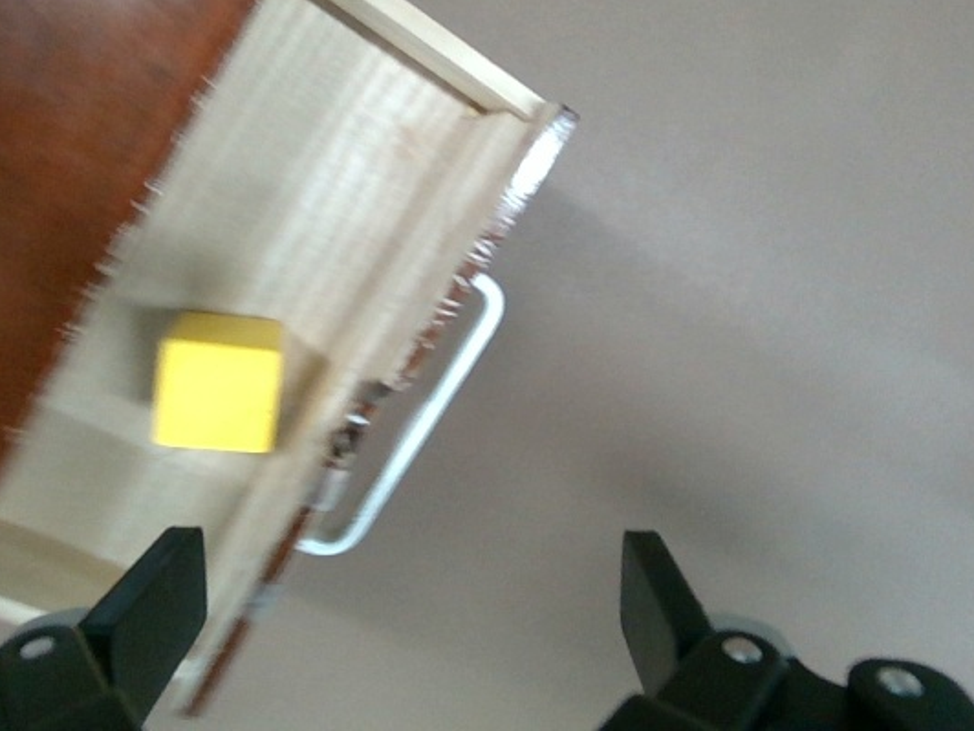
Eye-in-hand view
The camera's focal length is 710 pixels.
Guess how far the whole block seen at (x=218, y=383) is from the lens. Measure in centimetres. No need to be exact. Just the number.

32

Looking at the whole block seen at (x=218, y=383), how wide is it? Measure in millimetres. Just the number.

56

